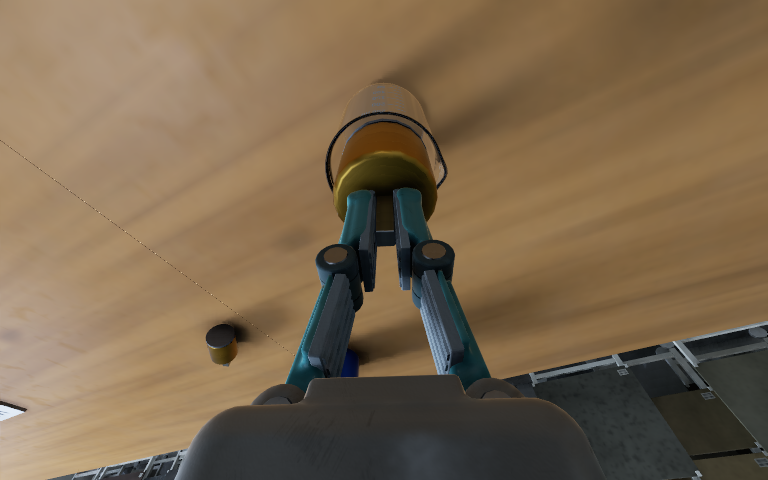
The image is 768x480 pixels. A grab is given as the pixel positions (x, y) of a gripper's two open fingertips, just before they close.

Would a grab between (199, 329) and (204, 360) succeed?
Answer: No

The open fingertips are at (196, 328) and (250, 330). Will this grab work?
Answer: Yes

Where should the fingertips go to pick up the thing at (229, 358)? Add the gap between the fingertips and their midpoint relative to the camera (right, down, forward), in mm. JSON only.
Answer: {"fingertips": [[198, 333], [256, 343]], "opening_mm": 77, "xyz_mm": [-222, 140, 414]}

